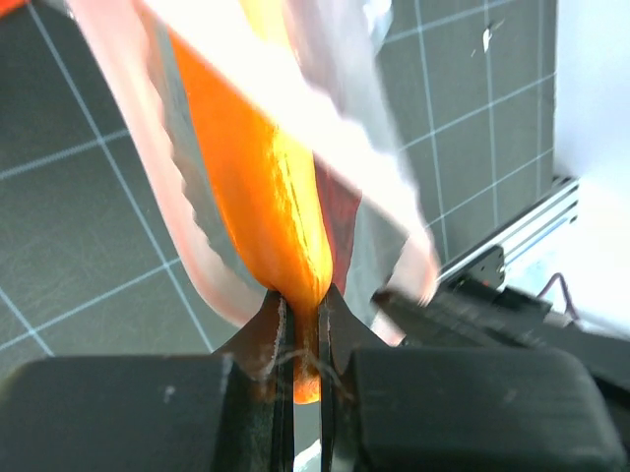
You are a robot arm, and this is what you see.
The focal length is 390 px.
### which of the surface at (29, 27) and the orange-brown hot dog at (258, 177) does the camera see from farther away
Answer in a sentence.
It would be the surface at (29, 27).

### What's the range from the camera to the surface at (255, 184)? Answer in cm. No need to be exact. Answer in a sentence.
The depth is 10 cm.

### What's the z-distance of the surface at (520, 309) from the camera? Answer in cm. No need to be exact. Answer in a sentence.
I'd estimate 43 cm.

